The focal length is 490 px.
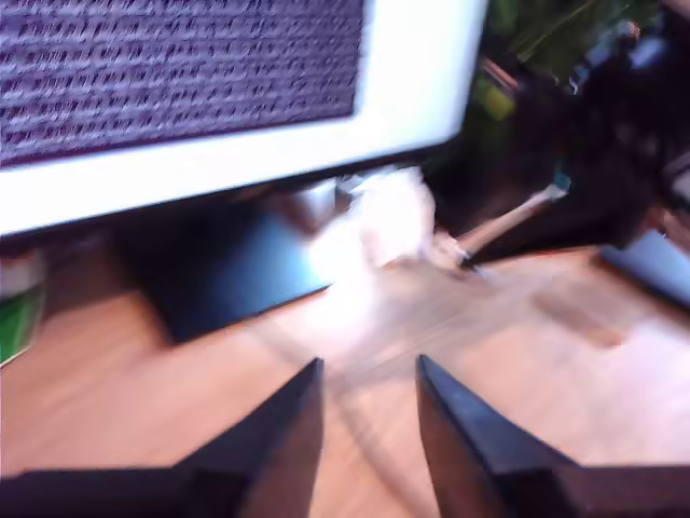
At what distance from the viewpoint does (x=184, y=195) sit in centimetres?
39.4

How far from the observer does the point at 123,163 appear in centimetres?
35.2

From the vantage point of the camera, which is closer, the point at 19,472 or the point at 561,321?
the point at 19,472

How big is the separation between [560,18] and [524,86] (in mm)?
413

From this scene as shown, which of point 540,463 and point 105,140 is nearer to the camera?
point 540,463

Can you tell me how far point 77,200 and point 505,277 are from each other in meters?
0.46

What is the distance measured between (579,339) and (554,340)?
0.099 ft

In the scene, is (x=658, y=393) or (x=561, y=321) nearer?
(x=658, y=393)

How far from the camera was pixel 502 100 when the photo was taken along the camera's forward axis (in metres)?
0.61

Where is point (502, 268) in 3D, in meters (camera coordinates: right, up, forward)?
(0.182, 0.001, 0.609)

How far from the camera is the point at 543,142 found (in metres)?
0.26

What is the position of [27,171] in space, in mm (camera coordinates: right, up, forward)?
(-213, 63, 316)

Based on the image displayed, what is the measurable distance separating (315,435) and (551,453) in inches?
2.20

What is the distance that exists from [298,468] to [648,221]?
21.4cm

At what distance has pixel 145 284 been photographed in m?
0.48

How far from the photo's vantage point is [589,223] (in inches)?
9.91

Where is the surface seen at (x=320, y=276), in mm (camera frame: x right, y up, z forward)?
(-40, -8, 530)

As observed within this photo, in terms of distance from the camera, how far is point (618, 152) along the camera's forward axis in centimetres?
23.6

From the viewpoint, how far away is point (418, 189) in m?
0.62

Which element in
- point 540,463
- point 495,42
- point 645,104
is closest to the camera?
point 540,463

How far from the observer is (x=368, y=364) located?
45.5 centimetres

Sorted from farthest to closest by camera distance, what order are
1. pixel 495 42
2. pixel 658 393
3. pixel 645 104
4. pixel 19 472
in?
pixel 495 42
pixel 658 393
pixel 19 472
pixel 645 104

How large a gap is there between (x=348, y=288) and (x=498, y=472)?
45.9 cm
